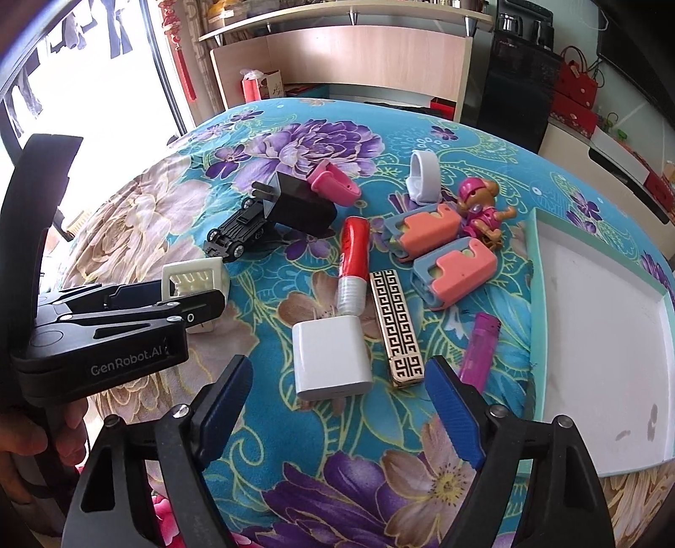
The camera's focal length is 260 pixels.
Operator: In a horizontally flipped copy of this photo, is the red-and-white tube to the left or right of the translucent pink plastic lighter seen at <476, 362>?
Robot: right
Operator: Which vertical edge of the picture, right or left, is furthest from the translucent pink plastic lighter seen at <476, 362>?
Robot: left
